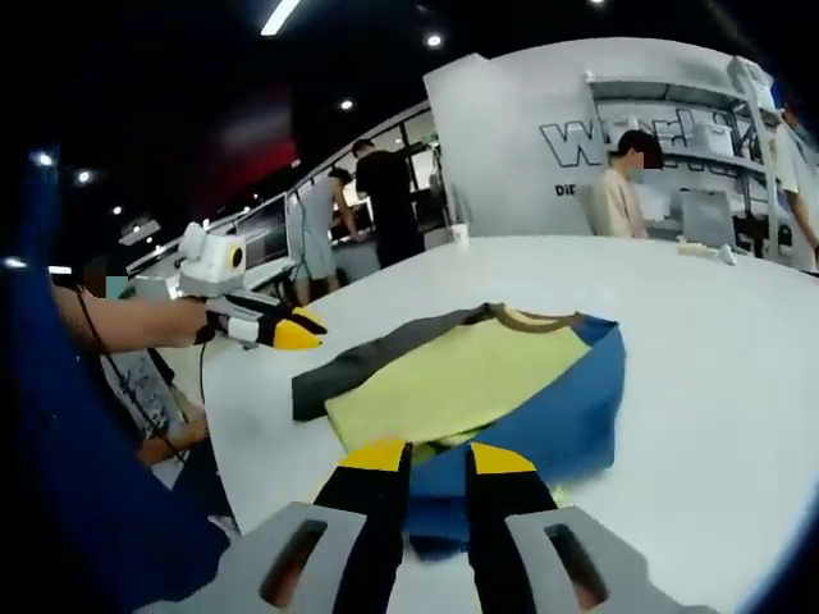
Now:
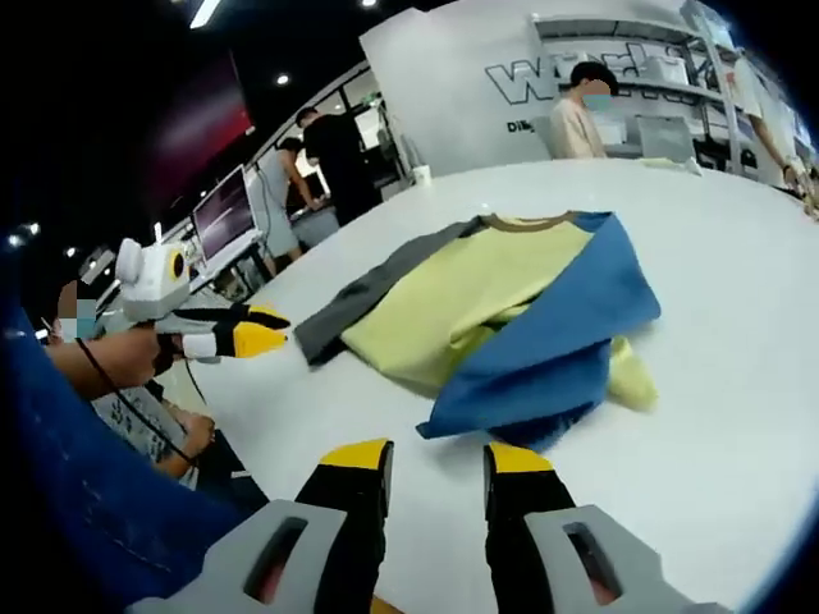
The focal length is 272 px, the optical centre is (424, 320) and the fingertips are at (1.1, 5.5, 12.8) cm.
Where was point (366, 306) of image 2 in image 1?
[353, 381]
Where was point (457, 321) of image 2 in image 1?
[416, 431]
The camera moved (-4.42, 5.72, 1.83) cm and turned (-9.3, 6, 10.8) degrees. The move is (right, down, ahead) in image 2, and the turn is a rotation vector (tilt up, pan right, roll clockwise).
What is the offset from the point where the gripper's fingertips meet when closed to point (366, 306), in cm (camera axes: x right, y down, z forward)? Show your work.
In image 1: (353, 381)
Lens distortion: too large to triangulate
Estimated depth: about 29.9 cm
Right of the camera = (x - centre x) * depth / focal length = (366 - 424) * 29.9 / 272 = -6.4 cm
Down from the camera = (y - centre y) * depth / focal length = (306 - 320) * 29.9 / 272 = -1.5 cm
Offset = (right, down, depth) - fingertips = (-6.4, -1.5, 29.9) - (1.1, 5.5, 12.8) = (-7.5, -7.0, 17.1) cm
Would closing now pinch that exact spot? no
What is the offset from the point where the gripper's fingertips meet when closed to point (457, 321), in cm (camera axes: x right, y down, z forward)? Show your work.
In image 1: (416, 431)
Lens distortion: too large to triangulate
Estimated depth: about 17.7 cm
Right of the camera = (x - centre x) * depth / focal length = (457 - 424) * 17.7 / 272 = 2.1 cm
Down from the camera = (y - centre y) * depth / focal length = (321 - 320) * 17.7 / 272 = 0.1 cm
Offset = (right, down, depth) - fingertips = (2.1, 0.1, 17.7) - (1.1, 5.5, 12.8) = (1.0, -5.4, 4.9) cm
Would closing now pinch that exact spot? no
